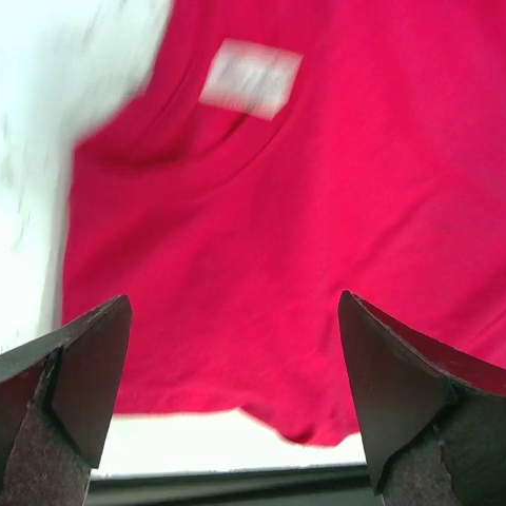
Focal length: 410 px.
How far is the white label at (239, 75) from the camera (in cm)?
24.0
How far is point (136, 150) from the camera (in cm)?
21.1
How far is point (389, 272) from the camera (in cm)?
32.0
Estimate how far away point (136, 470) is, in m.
0.28
